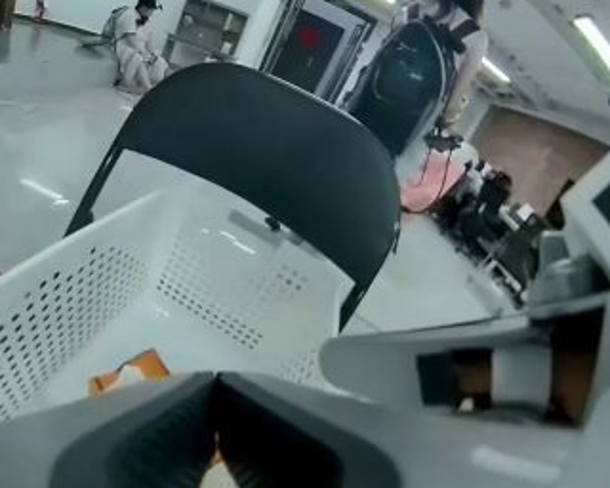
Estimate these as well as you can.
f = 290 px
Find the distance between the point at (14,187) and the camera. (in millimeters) Around 800 mm.
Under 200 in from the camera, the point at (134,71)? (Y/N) Y
